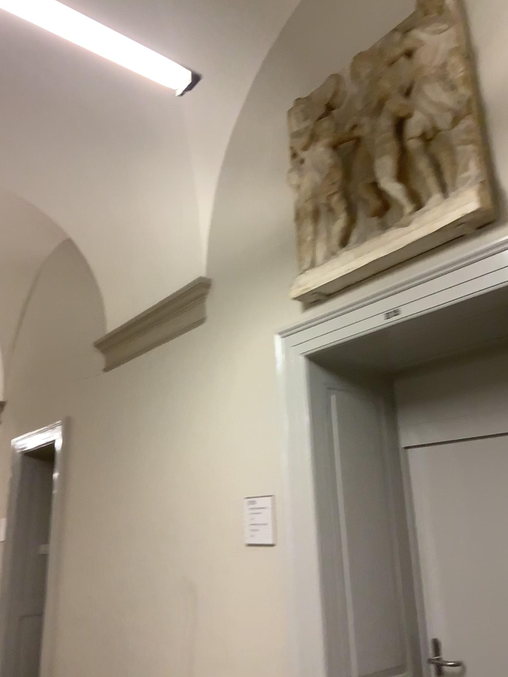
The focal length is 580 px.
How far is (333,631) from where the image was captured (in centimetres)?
242

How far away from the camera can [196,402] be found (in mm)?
3350

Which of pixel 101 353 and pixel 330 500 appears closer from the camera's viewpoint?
pixel 330 500

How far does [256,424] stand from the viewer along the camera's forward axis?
2890mm

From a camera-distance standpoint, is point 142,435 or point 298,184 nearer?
point 298,184

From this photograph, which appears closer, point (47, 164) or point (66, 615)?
point (66, 615)

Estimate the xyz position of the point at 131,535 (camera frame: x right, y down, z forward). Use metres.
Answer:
(-0.78, 1.26, 3.73)

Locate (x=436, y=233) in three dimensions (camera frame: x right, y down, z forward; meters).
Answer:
(0.67, -0.38, 2.13)

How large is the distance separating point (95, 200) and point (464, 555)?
11.2 ft

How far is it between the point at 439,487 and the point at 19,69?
372 cm

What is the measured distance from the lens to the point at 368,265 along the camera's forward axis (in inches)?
93.0

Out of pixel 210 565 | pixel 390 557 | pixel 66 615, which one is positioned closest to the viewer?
pixel 390 557

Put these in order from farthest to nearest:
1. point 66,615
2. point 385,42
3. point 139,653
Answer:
point 66,615 > point 139,653 > point 385,42

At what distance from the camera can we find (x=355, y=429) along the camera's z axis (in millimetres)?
2772

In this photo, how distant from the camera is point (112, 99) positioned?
3.75 meters

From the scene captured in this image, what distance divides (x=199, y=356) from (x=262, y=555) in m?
1.22

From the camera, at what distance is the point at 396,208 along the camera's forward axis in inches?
87.6

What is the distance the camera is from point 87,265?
4.73m

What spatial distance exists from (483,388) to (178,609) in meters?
1.98

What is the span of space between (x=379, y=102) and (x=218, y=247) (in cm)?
136

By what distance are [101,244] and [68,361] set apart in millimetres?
998

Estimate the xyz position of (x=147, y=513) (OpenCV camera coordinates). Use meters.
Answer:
(-0.66, 1.09, 3.61)

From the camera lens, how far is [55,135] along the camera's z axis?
421cm
